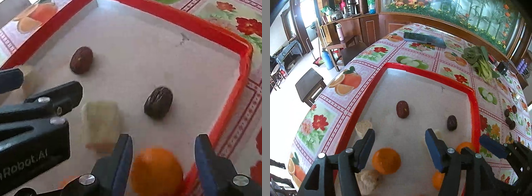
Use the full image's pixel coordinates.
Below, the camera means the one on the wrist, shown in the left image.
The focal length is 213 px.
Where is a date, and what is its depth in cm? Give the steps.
Position in the image: (159, 102)
Edge pixels: (150, 117), (168, 88)
Apparent span = sqrt((168 - 150)**2 + (117 - 88)**2) = 34 px
Actual span ~ 2.6 cm
Depth = focal length * actual span / apparent span = 213 * 2.6 / 34 = 16.3 cm
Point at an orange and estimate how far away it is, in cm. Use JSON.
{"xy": [157, 174], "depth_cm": 11.7}
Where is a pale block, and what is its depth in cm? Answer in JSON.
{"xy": [101, 128], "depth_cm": 13.9}
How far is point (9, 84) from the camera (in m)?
0.146
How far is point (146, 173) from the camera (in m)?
0.118
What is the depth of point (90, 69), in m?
0.196
